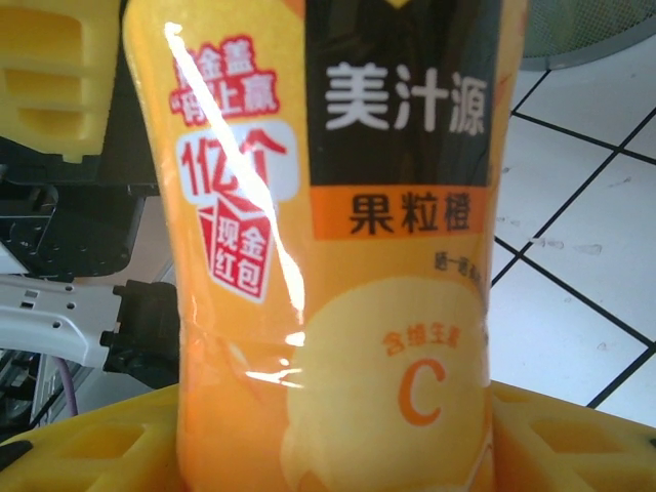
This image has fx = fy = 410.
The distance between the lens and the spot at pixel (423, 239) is 5 cm.
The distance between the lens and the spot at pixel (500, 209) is 33 cm.
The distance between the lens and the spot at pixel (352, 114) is 4 cm.
